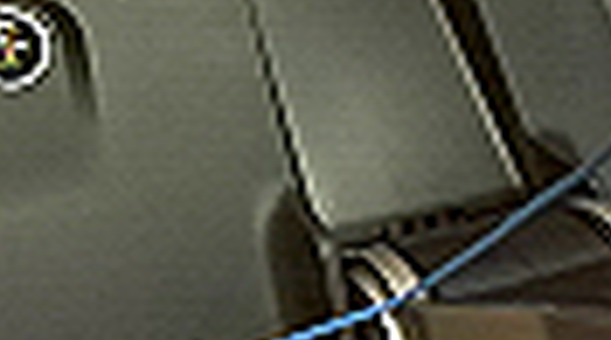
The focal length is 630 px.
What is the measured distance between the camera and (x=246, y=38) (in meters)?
0.47

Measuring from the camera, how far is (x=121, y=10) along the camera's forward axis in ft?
1.47

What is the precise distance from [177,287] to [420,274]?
15.8 centimetres

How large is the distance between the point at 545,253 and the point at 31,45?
35.1 cm

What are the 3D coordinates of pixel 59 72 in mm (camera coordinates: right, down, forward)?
(-170, -67, 425)

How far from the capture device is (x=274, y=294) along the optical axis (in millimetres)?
425

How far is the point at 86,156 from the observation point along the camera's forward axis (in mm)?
421

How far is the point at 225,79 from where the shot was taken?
17.88 inches

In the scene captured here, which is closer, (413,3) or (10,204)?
(10,204)

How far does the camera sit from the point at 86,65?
1.416 feet

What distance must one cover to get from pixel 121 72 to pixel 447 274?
256mm

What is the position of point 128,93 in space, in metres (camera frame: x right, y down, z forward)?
(-0.124, -0.054, 0.436)

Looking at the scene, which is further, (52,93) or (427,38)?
(427,38)

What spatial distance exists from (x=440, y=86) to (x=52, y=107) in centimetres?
30.7

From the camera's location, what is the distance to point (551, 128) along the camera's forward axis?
1.695ft

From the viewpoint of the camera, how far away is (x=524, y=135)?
0.51 m

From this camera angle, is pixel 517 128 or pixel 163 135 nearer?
pixel 163 135

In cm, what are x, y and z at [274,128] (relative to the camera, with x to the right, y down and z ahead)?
(-2.3, -3.1, 45.3)

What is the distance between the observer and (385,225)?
1.579ft

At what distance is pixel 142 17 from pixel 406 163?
0.23 metres

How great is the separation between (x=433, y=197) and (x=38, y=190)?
0.29 m
